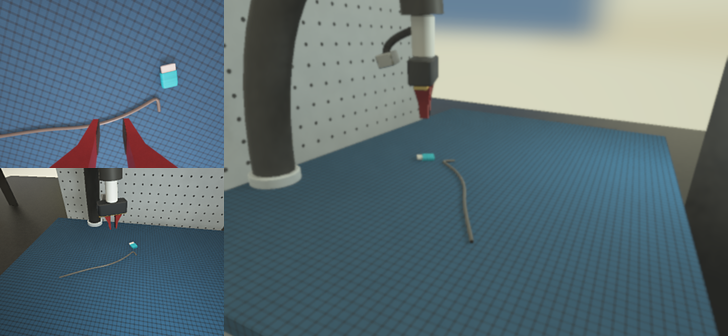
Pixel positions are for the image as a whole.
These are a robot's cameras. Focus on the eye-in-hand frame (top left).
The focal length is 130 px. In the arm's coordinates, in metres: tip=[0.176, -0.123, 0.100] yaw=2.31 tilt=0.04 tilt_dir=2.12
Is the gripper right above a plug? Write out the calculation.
Plug: pixel (168, 76)
Spot straight below the gripper: (107, 84)
Offset right in the image ≈ 0.105 m
Offset up in the image ≈ 0.016 m
Image right, in the arm's axes = (cos(yaw), sin(yaw)) = (cos(2.31), sin(2.31)) = (-0.674, 0.739)
Image up, in the arm's axes = (-sin(yaw), cos(yaw)) = (-0.739, -0.674)
Move = offset right · image right + offset up · image up = 0.105 · (-0.674, 0.739) + 0.016 · (-0.739, -0.674) = (-0.083, 0.067) m
Target = tip + move = (0.176, -0.123) + (-0.083, 0.067) = (0.093, -0.056) m
Distance to move = √((-0.083)² + 0.067²) = 0.107 m
Lined up (within 0.02 m)? 0.107 ≥ 0.02, so no
